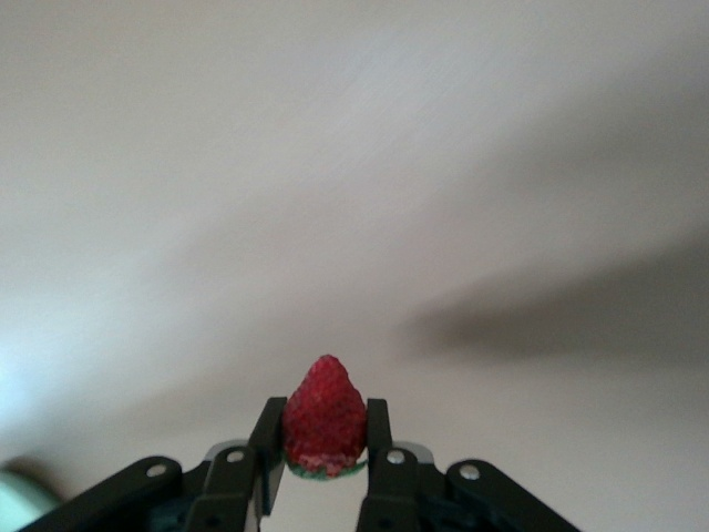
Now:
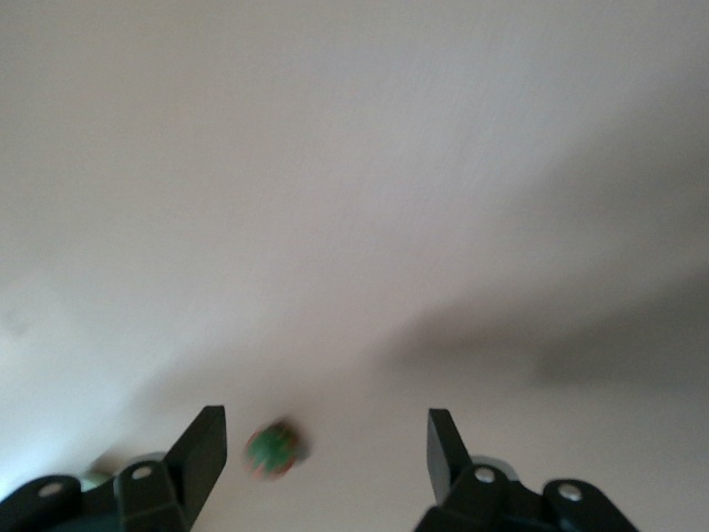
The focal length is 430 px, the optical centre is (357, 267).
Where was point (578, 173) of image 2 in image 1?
[373, 379]
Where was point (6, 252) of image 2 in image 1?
out of view
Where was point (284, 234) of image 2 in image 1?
[179, 349]
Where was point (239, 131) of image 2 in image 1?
[148, 268]
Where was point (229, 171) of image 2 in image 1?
[139, 292]
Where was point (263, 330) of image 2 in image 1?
[160, 406]
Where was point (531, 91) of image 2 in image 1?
[349, 322]
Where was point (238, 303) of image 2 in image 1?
[142, 382]
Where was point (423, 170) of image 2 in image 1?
[279, 343]
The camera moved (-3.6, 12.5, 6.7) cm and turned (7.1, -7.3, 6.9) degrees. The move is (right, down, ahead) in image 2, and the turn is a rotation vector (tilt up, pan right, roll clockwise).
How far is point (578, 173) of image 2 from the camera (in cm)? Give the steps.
In image 1: (373, 379)
Lens distortion: small
Without the rotation = (373, 379) rotated by (-7.1, 7.3, -6.9) degrees = (448, 434)
Shift in y = 434 - 173 = 261 px
Pixels from centre = 434 - 267 = 167 px
Depth = (focal length · move down - pixels from centre · move ahead) / shift = (430 · 12.5 - 167 · 6.7) / 261 = (5375 - 1118.9) / 261 = 4256.1 / 261 = 16.3 cm
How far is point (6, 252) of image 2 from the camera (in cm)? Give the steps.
In image 1: out of view, so can't triangulate
Estimated depth ≈ 38.7 cm
